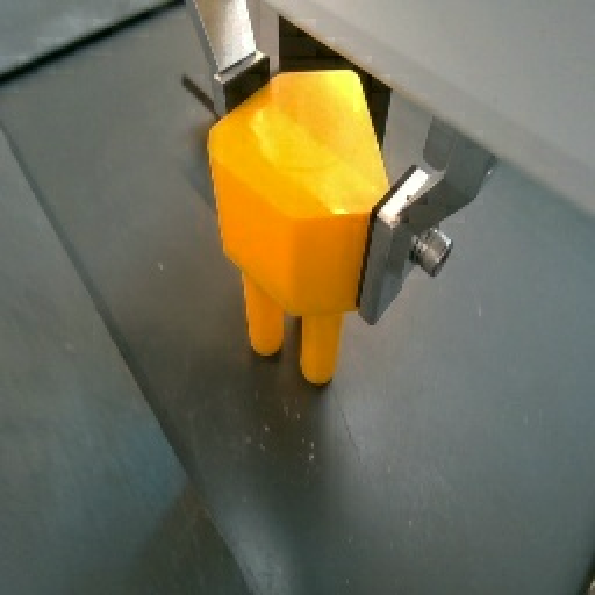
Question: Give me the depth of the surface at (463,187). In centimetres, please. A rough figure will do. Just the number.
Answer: 9

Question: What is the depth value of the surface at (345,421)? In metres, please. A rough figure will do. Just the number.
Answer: 0.19

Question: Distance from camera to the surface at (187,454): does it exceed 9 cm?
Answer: Yes

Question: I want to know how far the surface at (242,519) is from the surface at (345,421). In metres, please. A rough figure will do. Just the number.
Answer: 0.06

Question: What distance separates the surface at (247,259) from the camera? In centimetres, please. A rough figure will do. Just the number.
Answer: 14

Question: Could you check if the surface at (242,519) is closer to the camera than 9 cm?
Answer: No

